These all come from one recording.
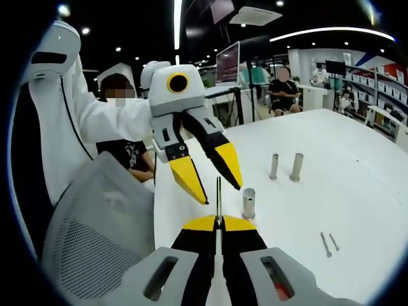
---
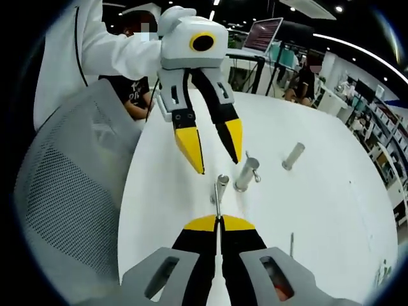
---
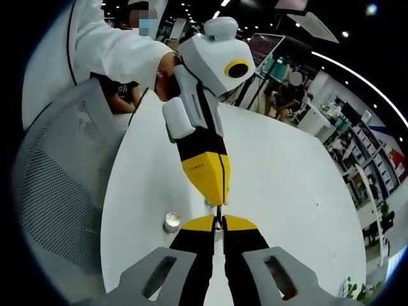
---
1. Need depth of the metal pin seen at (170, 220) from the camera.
145 mm
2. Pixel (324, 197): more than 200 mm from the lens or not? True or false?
true
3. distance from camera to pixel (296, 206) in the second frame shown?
201 mm
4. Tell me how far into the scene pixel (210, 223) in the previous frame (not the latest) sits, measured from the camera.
94 mm
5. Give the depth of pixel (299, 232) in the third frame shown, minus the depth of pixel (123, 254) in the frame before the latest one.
133 mm
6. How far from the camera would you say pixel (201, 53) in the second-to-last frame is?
118 mm
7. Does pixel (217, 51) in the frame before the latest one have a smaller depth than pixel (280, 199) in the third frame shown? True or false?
true
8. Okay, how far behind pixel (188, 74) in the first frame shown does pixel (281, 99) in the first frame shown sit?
1768 mm
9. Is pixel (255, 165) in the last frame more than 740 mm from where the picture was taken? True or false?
false
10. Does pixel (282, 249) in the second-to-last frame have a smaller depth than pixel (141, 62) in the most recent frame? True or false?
false
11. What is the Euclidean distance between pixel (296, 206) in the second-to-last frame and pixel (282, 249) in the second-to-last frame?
85 mm
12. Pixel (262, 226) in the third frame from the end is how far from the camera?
195 mm
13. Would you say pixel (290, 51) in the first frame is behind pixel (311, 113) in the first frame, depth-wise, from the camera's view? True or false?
true
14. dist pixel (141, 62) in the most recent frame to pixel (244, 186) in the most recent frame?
307 mm
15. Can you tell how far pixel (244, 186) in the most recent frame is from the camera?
300 mm
